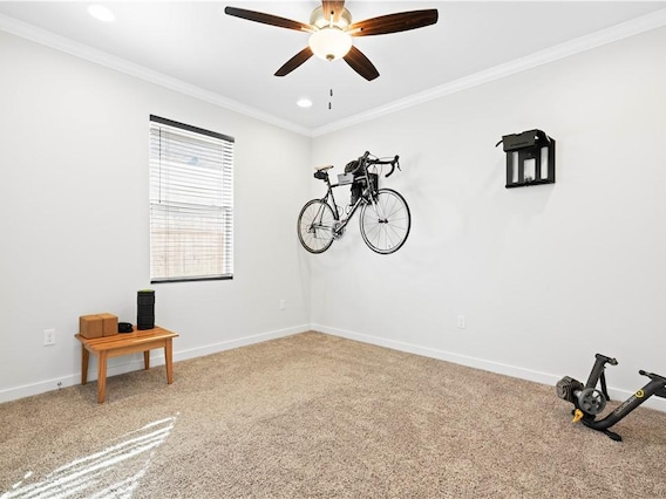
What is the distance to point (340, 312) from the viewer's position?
4726 millimetres

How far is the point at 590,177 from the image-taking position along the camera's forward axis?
2959mm

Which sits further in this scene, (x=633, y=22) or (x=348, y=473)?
(x=633, y=22)

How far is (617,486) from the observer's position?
72.2 inches

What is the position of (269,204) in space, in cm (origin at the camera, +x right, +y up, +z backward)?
(-77, 55, -453)

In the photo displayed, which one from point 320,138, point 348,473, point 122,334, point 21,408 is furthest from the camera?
point 320,138

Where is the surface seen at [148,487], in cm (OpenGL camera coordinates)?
(-87, -112, -175)

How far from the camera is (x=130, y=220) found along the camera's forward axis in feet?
10.9

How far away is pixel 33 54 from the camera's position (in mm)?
2772

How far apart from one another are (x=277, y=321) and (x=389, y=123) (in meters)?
2.69

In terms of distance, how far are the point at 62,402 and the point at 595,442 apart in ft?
11.4

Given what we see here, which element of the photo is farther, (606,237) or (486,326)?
(486,326)

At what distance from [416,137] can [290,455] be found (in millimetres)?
3222

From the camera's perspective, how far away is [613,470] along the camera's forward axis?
1965 mm

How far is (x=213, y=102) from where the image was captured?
395 cm

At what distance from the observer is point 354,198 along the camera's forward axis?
13.6 ft

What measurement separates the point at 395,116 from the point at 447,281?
1.89 metres

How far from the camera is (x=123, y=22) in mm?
2705

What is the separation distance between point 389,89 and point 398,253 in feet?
5.57

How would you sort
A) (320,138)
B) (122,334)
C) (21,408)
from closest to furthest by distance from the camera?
(21,408) → (122,334) → (320,138)

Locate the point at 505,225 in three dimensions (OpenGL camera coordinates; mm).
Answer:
(1540, 215, -3399)

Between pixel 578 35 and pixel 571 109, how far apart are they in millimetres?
531

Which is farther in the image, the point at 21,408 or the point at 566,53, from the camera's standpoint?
the point at 566,53
